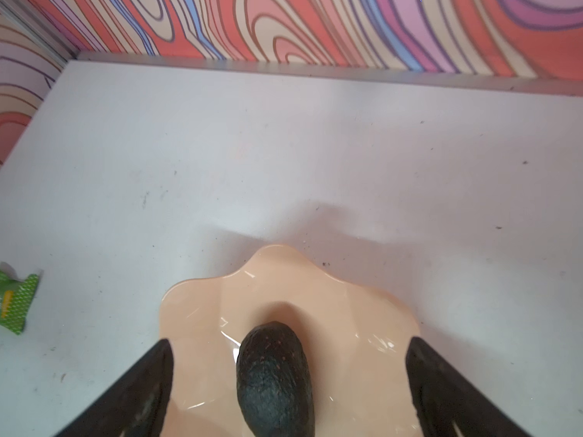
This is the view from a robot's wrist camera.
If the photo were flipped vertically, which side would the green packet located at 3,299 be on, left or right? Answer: left
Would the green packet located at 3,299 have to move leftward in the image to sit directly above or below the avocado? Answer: no
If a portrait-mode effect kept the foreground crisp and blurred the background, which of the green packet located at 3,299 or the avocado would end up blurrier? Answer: the green packet
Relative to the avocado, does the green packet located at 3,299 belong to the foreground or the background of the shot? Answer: the background
